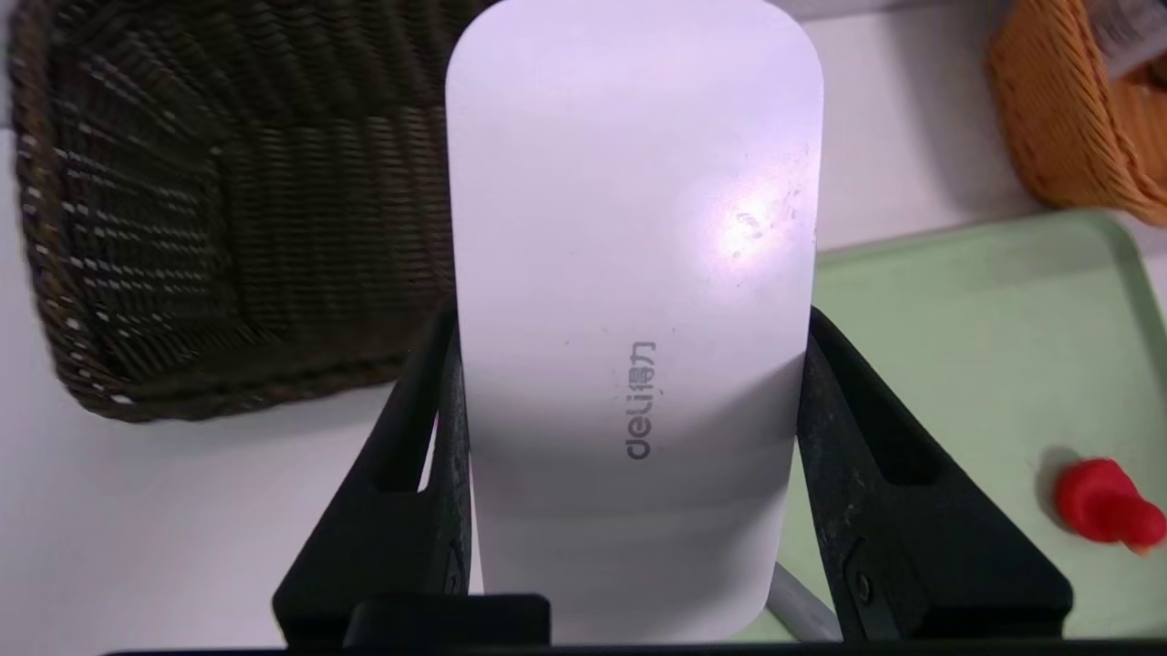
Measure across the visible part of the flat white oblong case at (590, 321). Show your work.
Real size ≈ 6.8 cm
Opposite edges: (459, 321), (808, 321)
Apparent size = 808 − 459 = 349 px
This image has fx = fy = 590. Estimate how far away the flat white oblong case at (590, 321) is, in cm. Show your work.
Depth = focal length × real size ÷ apparent size = 590 × 6.8 ÷ 349 = 11.5 cm
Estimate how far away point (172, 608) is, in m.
0.31
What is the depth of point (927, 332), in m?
0.37
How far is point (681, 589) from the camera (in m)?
0.13
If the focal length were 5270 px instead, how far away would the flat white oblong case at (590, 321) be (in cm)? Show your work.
Depth = focal length × real size ÷ apparent size = 5270 × 6.8 ÷ 349 = 102.7 cm
